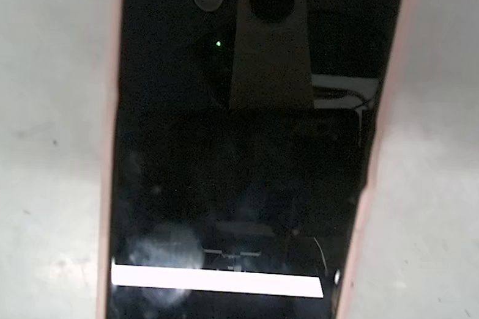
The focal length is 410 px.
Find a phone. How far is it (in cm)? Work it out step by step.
Pixel: (246, 156)
Opposite edges: (111, 148), (371, 179)
Size in pixels = √((371 - 111)² + (179 - 148)²) = 262 px
Actual size ≈ 7.5 cm
Distance from the camera = focal length × actual size / size in pixels = 410 × 7.5 / 262 = 11.7 cm
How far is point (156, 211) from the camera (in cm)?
11.9
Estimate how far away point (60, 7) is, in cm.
11.0
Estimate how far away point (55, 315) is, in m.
0.14
